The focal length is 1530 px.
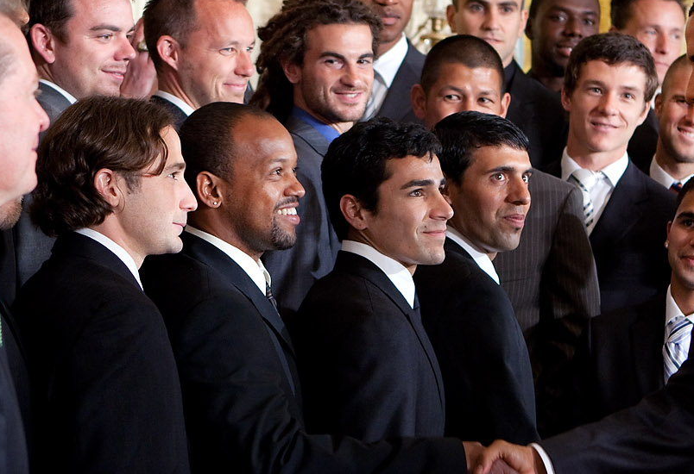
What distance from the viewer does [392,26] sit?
16.7ft

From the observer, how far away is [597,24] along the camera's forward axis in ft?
18.5

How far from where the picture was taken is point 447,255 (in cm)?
338

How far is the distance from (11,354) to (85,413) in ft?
0.47

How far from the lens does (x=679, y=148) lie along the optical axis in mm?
4410

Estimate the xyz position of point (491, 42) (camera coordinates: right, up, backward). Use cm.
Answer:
(51, 69, -542)

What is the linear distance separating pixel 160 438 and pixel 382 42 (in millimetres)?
2856

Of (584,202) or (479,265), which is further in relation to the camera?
(584,202)

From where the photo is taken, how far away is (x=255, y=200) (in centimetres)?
284

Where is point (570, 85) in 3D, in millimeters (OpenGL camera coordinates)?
(658, 444, -4498)

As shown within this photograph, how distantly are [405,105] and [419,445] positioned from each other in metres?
2.28

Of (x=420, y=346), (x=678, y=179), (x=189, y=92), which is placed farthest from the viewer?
(x=678, y=179)

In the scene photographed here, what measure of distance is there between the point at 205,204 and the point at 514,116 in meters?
2.37

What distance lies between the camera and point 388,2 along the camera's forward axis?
5322 mm

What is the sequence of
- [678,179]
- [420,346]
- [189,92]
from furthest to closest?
[678,179] → [189,92] → [420,346]

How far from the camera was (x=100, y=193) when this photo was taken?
252 centimetres

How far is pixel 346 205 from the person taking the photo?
3.12 meters

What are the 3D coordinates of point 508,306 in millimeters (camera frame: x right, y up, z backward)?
(340, -146, -3204)

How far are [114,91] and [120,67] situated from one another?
11 centimetres

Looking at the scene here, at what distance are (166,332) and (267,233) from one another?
0.52 m

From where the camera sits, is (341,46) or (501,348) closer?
(501,348)

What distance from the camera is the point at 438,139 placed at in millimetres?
3572
